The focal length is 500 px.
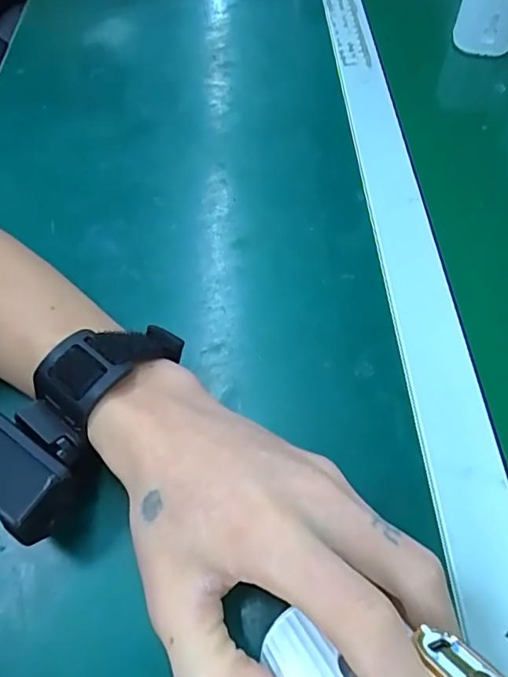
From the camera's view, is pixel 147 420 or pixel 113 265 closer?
pixel 147 420

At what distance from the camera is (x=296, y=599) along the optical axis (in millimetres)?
158

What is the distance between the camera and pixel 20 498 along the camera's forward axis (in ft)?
0.720

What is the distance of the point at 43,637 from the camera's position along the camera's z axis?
0.240 m

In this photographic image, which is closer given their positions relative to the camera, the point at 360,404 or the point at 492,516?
the point at 492,516

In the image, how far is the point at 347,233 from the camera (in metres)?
0.338

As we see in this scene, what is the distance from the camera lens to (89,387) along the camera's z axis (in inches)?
9.04

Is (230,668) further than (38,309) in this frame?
No

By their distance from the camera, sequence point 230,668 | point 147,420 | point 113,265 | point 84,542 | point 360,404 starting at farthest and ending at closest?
point 113,265 → point 360,404 → point 84,542 → point 147,420 → point 230,668

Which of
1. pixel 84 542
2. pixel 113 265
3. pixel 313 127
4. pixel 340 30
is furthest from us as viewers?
pixel 340 30

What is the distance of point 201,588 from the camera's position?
0.185 meters

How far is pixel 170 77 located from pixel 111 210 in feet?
0.554

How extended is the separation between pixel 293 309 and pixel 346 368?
51mm

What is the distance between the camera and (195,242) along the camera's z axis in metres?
0.342

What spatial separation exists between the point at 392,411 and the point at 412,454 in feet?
0.083

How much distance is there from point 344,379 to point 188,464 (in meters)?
0.118

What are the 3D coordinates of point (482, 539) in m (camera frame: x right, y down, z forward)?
(0.111, 0.097, 0.242)

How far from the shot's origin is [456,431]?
10.71 inches

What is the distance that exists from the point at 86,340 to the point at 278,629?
0.146m

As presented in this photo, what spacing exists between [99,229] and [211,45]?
0.240m

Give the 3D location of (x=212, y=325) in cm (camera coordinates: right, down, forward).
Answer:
(-2.4, -0.8, 30.7)

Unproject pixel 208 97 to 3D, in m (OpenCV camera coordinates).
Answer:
(-0.038, -0.204, 0.419)

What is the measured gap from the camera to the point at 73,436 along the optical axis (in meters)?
0.241
